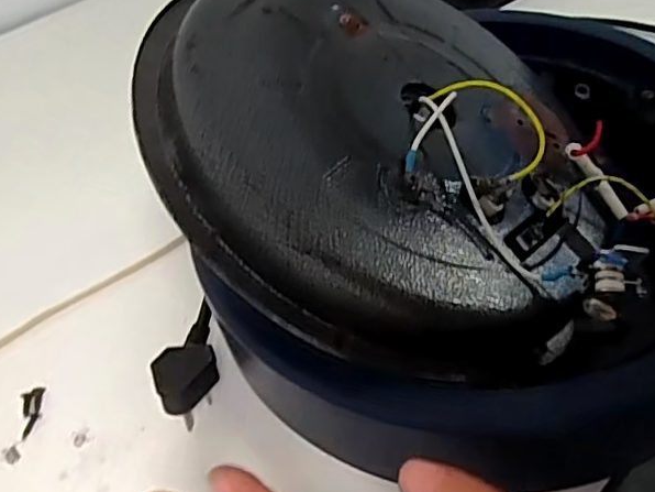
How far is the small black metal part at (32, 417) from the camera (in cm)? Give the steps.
Edge pixels: (34, 387), (23, 441)
Actual size ≈ 2.9 cm
Apparent size = √((34 − 23)² + (441 − 387)²) = 55 px
Focal length ≈ 640 px
Depth = focal length × actual size / apparent size = 640 × 2.9 / 55 = 33.7 cm
